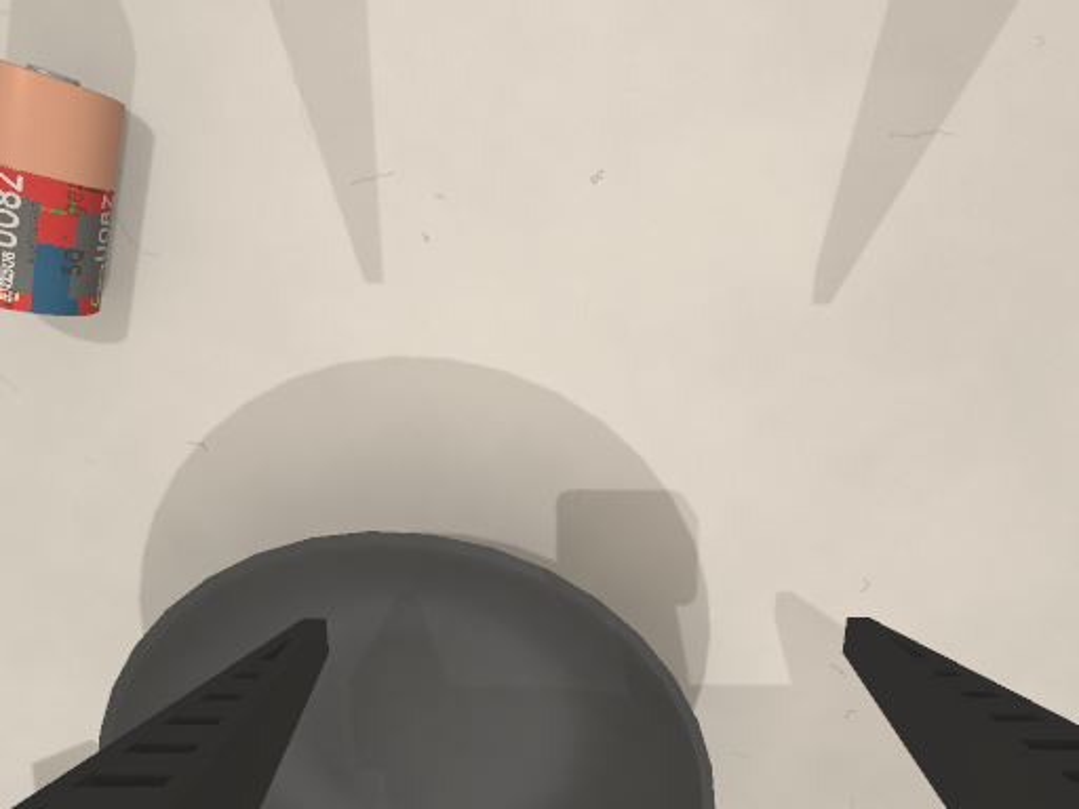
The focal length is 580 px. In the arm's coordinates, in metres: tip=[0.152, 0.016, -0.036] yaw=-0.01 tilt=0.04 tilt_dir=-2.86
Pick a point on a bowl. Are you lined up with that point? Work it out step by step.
Bowl: pixel (437, 681)
Where the gripper would land: (576, 515)
Offset right in the image ~ -0.039 m
Offset up in the image ~ -0.051 m
Image right, in the arm's axes = (cos(yaw), sin(yaw)) = (cos(-0.01), sin(-0.01)) = (1.000, -0.010)
Image up, in the arm's axes = (-sin(yaw), cos(yaw)) = (0.010, 1.000)
Move = offset right * image right + offset up * image up = -0.039 * (1.000, -0.010) + (-0.051) * (0.010, 1.000) = (-0.040, -0.051) m
Goal = tip + move = (0.152, 0.016) + (-0.040, -0.051) = (0.112, -0.035) m
Length of the move = sqrt((-0.040)**2 + (-0.051)**2) = 0.065 m
Lined up (within 0.02 m)? 0.065 >= 0.02, so no
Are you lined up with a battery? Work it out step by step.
Battery: pixel (55, 190)
Where the gripper would land: (576, 515)
Offset right in the image ~ -0.114 m
Offset up in the image ~ 0.082 m
Image right, in the arm's axes = (cos(yaw), sin(yaw)) = (cos(-0.01), sin(-0.01)) = (1.000, -0.010)
Image up, in the arm's axes = (-sin(yaw), cos(yaw)) = (0.010, 1.000)
Move = offset right * image right + offset up * image up = -0.114 * (1.000, -0.010) + 0.082 * (0.010, 1.000) = (-0.113, 0.083) m
Goal = tip + move = (0.152, 0.016) + (-0.113, 0.083) = (0.039, 0.099) m
Length of the move = sqrt((-0.113)**2 + 0.083**2) = 0.140 m
Lined up (within 0.02 m)? 0.140 >= 0.02, so no
